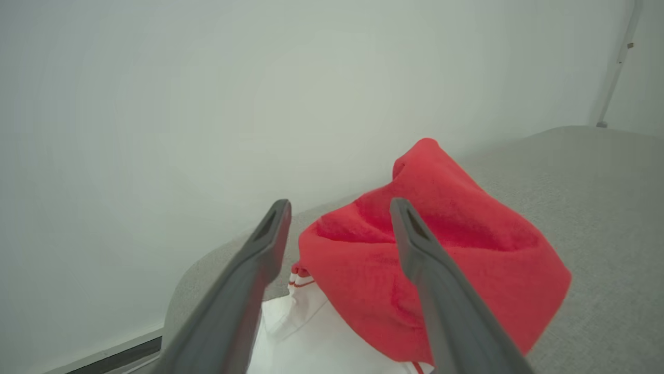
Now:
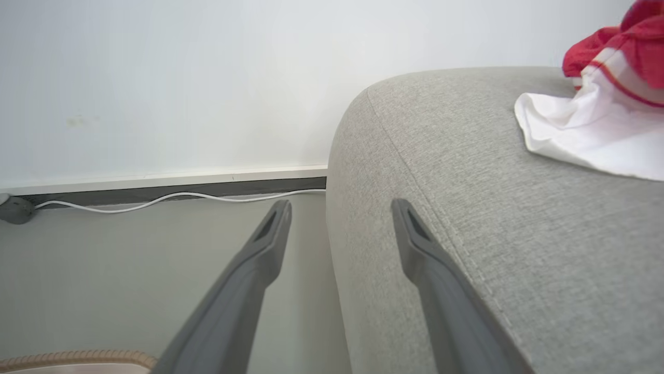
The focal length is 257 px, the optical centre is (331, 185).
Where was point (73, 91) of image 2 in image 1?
out of view
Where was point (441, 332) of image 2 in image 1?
on the gripper
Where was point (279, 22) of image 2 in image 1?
[46, 173]
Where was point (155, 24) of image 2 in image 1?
out of view
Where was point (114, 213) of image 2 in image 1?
out of view
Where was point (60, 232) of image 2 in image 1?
out of view
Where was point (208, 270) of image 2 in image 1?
out of view
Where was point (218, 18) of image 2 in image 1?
out of view
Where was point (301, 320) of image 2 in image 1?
out of view
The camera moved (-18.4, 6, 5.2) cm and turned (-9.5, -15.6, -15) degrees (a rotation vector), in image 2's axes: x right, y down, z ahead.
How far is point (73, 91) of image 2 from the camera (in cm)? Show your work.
Same point in image 1: out of view, so can't triangulate
Estimated depth ≈ 36.4 cm
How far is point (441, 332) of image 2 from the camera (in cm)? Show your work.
Same point in image 1: it moves with the camera, so can't triangulate
Estimated depth ≈ 6.4 cm
